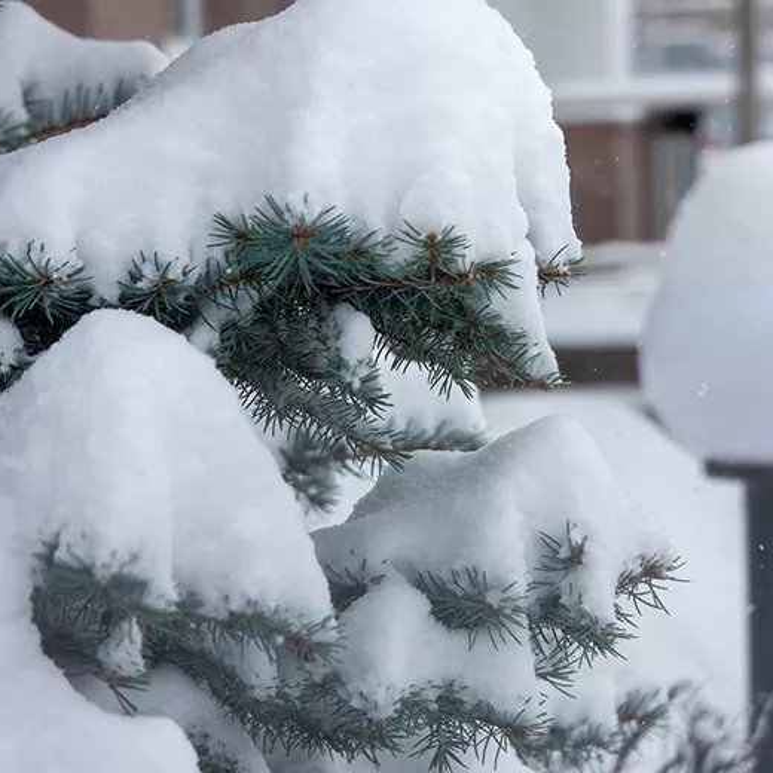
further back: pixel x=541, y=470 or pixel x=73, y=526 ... Pixel x=541, y=470.
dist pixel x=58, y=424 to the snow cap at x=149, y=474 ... 62 mm.
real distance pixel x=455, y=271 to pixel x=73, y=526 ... 261 mm.
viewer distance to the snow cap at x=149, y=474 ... 1032 mm.
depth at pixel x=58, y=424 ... 1049 mm.
